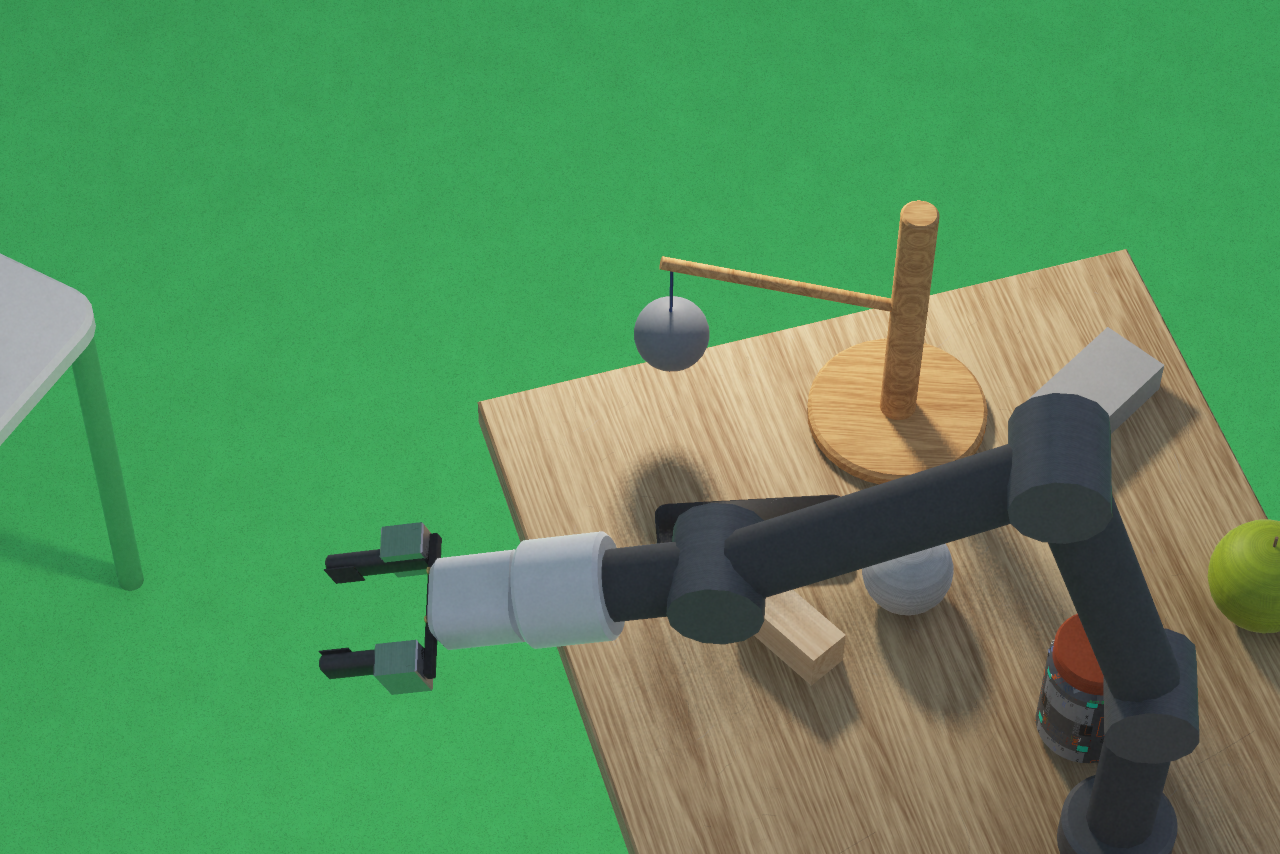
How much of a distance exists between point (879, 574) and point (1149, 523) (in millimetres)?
232

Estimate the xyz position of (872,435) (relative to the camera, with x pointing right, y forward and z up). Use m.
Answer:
(0.177, 2.430, -0.006)

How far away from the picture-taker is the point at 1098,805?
7.111ft

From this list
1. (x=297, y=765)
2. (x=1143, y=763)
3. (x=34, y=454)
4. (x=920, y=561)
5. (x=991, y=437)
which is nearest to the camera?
(x=1143, y=763)

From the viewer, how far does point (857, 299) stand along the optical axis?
2.34 meters

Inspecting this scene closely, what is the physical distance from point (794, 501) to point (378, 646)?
1.531 feet

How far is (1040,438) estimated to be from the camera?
6.141 ft

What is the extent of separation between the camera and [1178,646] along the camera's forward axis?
2070 millimetres

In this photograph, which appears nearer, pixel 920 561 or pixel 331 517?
pixel 920 561

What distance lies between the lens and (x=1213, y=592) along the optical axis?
2318 mm

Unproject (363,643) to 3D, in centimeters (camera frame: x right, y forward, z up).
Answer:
(-29.9, 345.4, -23.5)

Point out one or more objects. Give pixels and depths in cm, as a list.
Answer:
- block (801, 636): 229.5 cm

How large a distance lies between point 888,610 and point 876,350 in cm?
24.6

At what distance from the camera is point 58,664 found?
11.270 ft

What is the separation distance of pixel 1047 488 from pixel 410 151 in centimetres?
213.4

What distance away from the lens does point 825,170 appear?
3876 mm

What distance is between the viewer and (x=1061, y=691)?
221.1cm

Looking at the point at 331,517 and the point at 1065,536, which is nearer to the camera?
the point at 1065,536
